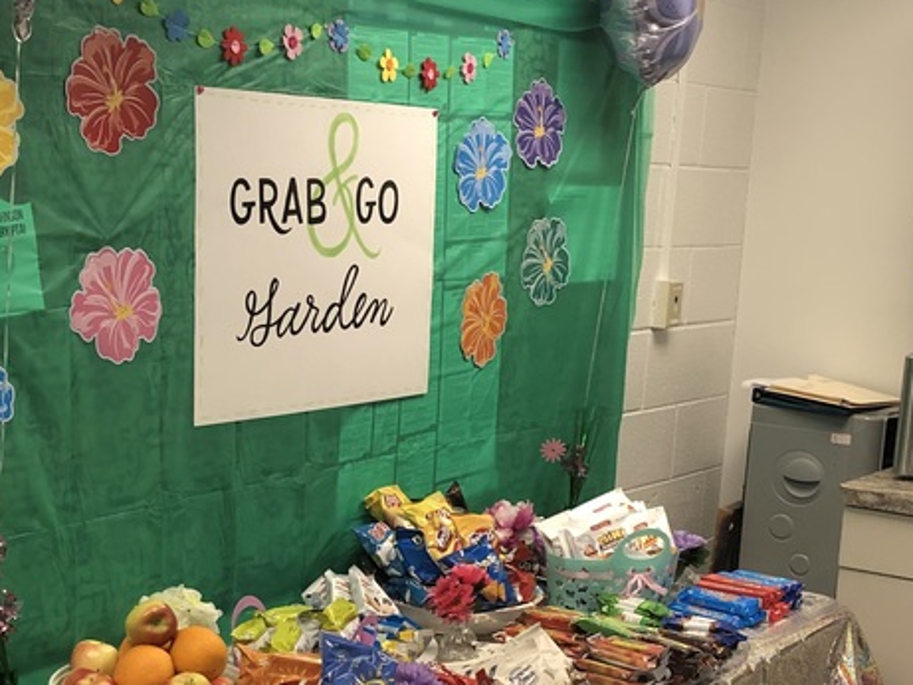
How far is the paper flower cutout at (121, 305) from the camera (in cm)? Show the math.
Opposite edges: (118, 249), (118, 365)
Real span ≈ 18.0 cm
Apparent span = 365 - 249 = 116 px
Focal length ≈ 1580 px
Depth = focal length · real span / apparent span = 1580 · 18.0 / 116 = 245.2 cm
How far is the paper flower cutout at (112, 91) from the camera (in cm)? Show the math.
Opposite edges: (112, 28), (112, 155)
Real span ≈ 19.2 cm
Apparent span = 155 - 28 = 127 px
Depth = focal length · real span / apparent span = 1580 · 19.2 / 127 = 238.9 cm
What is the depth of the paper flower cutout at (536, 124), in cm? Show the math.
Opposite edges: (541, 78), (540, 168)
Real span ≈ 18.7 cm
Apparent span = √((541 - 540)² + (168 - 78)²) = 90 px
Depth = focal length · real span / apparent span = 1580 · 18.7 / 90 = 328.3 cm
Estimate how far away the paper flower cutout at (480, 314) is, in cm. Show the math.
Opposite edges: (488, 273), (480, 368)
Real span ≈ 19.6 cm
Apparent span = √((488 - 480)² + (368 - 273)²) = 95 px
Depth = focal length · real span / apparent span = 1580 · 19.6 / 95 = 326.0 cm
